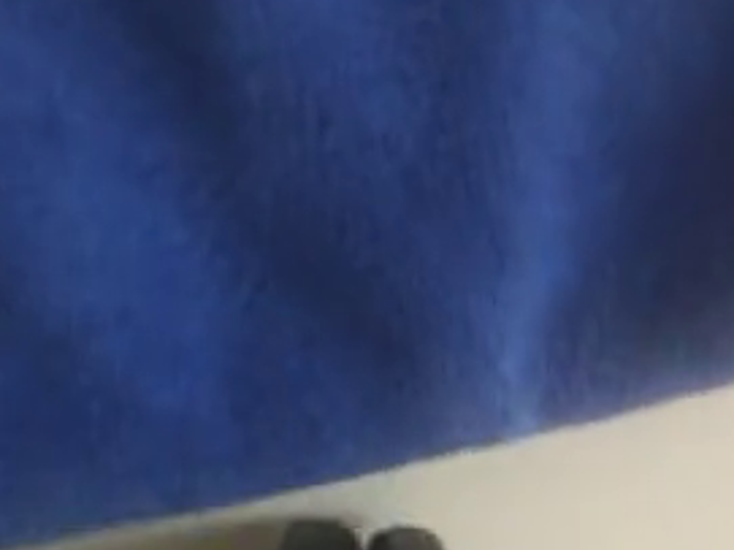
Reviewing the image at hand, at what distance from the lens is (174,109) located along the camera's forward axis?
0.106 meters

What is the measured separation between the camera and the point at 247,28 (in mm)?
105

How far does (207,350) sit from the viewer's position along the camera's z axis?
0.111 metres

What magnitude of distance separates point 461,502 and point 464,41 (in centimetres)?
4.3

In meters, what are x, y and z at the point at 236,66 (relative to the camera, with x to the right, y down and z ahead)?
(-0.010, -0.017, 0.106)

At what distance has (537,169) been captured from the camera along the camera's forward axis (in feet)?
0.373

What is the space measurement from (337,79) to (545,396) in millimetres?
34

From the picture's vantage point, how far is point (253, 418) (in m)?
0.113

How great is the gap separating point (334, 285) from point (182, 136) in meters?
0.018

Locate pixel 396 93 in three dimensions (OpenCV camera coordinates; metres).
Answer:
(0.002, -0.015, 0.109)

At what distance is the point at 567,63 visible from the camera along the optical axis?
113mm

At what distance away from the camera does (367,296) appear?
0.369 ft

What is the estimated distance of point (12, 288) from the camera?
0.343ft

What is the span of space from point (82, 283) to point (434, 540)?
0.037 m

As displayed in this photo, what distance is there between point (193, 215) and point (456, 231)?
22mm

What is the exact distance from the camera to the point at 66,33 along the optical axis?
10.2 cm

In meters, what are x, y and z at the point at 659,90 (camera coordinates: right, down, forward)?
(0.025, -0.016, 0.117)
